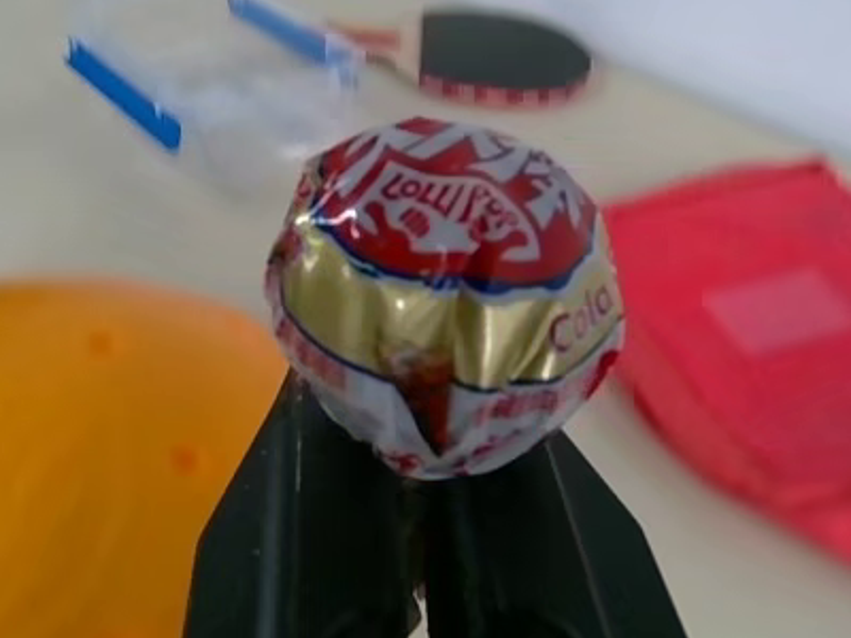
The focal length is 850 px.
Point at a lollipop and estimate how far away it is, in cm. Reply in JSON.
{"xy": [441, 294], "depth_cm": 6.0}
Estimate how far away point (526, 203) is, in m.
0.065
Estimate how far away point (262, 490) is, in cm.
6.6
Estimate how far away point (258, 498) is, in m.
0.066
